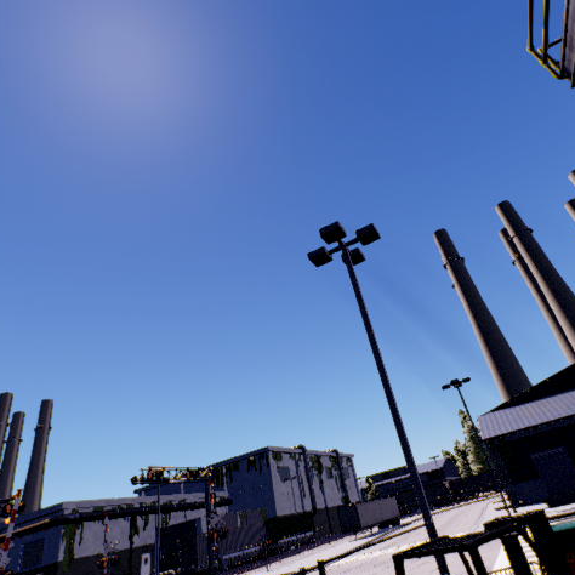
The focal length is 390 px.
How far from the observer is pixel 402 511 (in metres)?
72.7

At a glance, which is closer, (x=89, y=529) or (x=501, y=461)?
(x=501, y=461)

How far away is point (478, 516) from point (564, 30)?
46498 mm

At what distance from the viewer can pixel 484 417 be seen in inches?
1458

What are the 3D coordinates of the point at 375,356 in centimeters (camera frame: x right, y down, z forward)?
(253, 189, 1078)

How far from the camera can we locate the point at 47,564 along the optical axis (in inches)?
1864

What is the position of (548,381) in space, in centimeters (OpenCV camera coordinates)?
(2547, 904, 3607)

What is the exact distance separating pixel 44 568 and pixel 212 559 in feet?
87.6

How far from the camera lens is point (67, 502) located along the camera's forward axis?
4869 centimetres

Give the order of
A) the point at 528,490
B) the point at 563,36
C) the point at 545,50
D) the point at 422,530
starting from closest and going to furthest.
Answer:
the point at 563,36
the point at 545,50
the point at 528,490
the point at 422,530

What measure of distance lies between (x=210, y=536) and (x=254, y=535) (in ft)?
59.1

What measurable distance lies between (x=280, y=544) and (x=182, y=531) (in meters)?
14.0

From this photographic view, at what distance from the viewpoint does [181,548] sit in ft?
136

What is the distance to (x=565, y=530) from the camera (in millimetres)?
9504

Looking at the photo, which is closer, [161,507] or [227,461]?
[161,507]

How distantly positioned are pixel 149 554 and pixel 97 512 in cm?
1115

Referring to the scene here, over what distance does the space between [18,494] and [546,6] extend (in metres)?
30.4

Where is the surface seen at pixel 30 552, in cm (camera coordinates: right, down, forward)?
(-2976, 3103, 4958)

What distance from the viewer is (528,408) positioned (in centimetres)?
3476

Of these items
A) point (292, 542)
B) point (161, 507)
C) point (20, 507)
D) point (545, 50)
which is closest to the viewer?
point (545, 50)

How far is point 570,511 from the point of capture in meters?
22.2

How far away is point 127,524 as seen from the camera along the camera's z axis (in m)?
55.1

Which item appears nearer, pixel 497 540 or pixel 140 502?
pixel 497 540
